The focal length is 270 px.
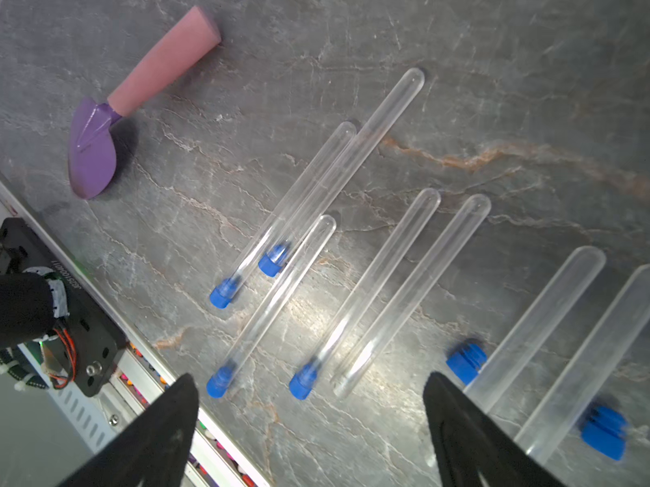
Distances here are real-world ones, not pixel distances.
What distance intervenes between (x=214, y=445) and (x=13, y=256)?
273 mm

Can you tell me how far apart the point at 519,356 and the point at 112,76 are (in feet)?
1.25

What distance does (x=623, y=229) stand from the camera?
157mm

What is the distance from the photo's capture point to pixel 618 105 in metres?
0.15

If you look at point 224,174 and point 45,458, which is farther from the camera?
point 45,458

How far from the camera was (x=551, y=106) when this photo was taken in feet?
0.53

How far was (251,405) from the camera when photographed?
8.58 inches

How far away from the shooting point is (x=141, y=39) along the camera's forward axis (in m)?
0.23

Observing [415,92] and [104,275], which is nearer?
[415,92]

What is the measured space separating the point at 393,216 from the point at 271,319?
11.3 cm

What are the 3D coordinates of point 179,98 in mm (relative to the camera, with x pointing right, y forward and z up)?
(-124, 222, 115)

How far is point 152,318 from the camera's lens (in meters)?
0.24

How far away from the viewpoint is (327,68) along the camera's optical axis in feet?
0.63

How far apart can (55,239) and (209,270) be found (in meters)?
0.19

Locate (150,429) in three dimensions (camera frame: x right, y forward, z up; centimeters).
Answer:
(-4.6, 6.9, -4.5)

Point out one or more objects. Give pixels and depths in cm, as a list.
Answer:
- blue stopper [301, 384]: 19.1 cm

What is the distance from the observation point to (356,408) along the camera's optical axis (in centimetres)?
19.7
